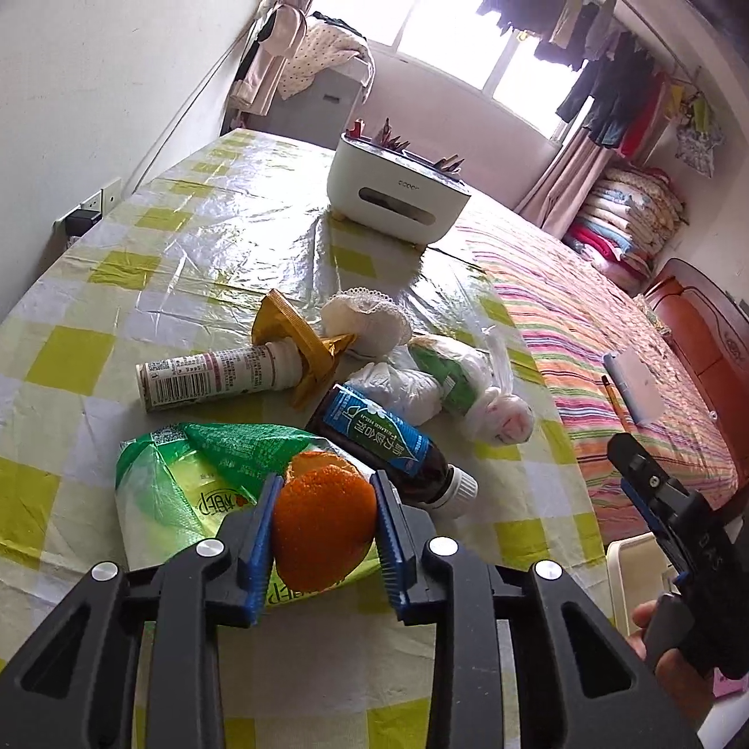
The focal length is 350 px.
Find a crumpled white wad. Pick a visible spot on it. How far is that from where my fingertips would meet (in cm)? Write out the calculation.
Where the fingertips would meet: pixel (325, 483), depth ≈ 13.1 cm
Crumpled white wad: pixel (373, 314), depth ≈ 24.7 cm
Ahead = object depth - fingertip depth = 24.7 - 13.1 = 11.6 cm
Right of the fingertips ≈ 3.3 cm
Down from the fingertips ≈ -9.0 cm
Distance = √(ahead² + right² + down²) = √(11.6² + 3.3² + (-9.0)²) = 15.0 cm
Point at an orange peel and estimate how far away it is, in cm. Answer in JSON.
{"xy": [322, 525], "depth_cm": 9.2}
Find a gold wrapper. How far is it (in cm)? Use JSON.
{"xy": [291, 340], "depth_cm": 22.6}
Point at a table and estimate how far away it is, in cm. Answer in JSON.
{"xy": [188, 242], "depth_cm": 32.3}
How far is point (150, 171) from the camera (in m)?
0.757
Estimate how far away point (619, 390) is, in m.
0.460
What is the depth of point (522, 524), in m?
0.235
